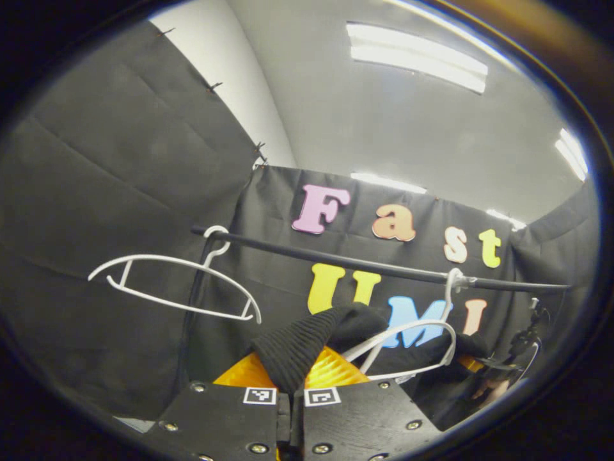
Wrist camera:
pixel (217, 289) range from camera: 92.8cm
lens-to-pixel (174, 196) distance: 75.2cm
point-to-point distance pixel (217, 289)–pixel (394, 207): 112.7cm
